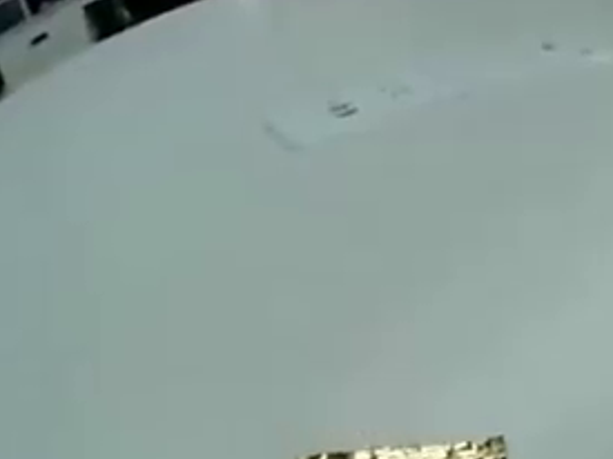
Prompt: Figure out the depth difference between pixel (x=74, y=201) and the closer pixel (x=569, y=286)
a: 12.4 centimetres
b: 24.0 centimetres
Response: a: 12.4 centimetres

Prompt: I need to know: is pixel (x=400, y=159) over 50 centimetres from the camera?
a: No
b: Yes
Response: a: No

Prompt: Seen from the camera, which is farther off, pixel (x=94, y=177) or pixel (x=458, y=342)?
a: pixel (x=458, y=342)
b: pixel (x=94, y=177)
Response: b: pixel (x=94, y=177)

